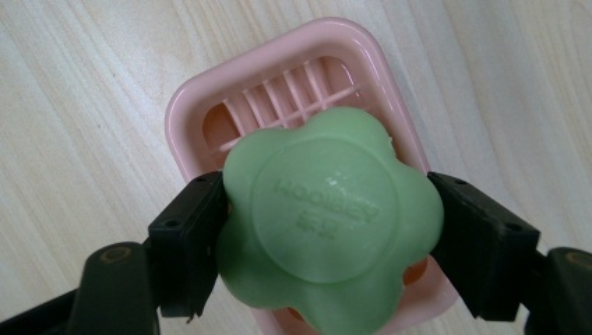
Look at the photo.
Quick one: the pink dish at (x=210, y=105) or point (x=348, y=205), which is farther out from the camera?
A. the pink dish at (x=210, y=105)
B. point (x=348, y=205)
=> A. the pink dish at (x=210, y=105)
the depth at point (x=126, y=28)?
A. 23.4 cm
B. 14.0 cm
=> B. 14.0 cm
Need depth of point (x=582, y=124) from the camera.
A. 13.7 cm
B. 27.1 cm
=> A. 13.7 cm
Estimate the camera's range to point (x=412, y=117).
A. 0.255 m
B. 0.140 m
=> B. 0.140 m
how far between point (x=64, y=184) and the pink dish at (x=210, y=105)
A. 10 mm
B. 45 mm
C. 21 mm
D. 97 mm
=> D. 97 mm
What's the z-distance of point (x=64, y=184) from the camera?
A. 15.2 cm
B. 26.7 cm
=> A. 15.2 cm
